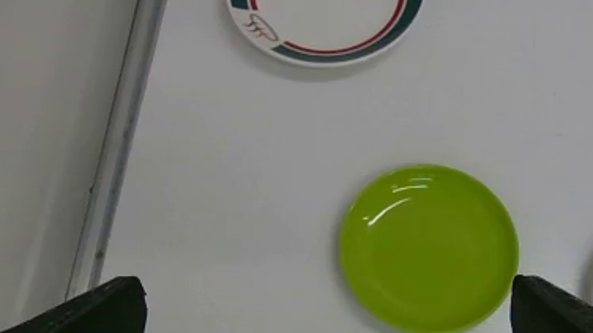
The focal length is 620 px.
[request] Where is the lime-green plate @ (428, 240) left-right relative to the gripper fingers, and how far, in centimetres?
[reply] Close to 8 cm to the right.
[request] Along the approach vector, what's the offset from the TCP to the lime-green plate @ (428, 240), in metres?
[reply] Close to 0.24 m.
